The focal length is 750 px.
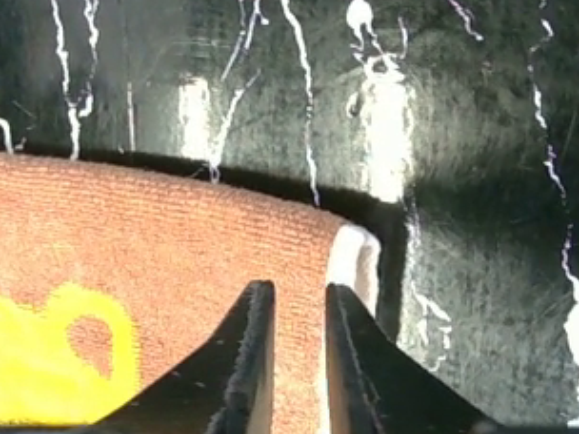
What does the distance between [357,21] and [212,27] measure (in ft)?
0.129

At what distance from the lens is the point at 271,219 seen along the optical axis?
18.0 cm

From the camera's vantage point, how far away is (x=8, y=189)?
222 mm

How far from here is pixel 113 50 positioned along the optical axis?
202 mm

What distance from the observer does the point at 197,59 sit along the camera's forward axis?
7.50 inches

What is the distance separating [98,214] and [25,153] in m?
0.042

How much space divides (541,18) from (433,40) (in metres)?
0.023

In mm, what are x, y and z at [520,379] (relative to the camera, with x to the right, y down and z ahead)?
(53, 38, 171)

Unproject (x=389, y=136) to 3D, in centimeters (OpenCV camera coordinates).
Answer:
(2.3, -1.9, 17.0)

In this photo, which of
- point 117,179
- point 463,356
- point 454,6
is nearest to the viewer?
point 454,6

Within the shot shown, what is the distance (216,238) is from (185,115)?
3.4 centimetres

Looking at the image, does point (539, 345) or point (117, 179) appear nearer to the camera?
point (539, 345)

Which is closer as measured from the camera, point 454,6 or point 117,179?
point 454,6

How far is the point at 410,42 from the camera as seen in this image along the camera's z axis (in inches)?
6.38

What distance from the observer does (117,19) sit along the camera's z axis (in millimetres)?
199

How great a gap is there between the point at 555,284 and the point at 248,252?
72mm

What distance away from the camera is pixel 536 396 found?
17.1 cm

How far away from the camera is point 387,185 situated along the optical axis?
0.571 ft

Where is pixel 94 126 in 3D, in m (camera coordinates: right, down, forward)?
(-0.056, -0.026, 0.214)

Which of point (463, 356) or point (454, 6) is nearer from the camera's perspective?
point (454, 6)

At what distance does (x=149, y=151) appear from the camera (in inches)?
8.11

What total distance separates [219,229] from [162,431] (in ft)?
0.366

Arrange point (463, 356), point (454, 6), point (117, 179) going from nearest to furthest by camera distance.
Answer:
point (454, 6) → point (463, 356) → point (117, 179)
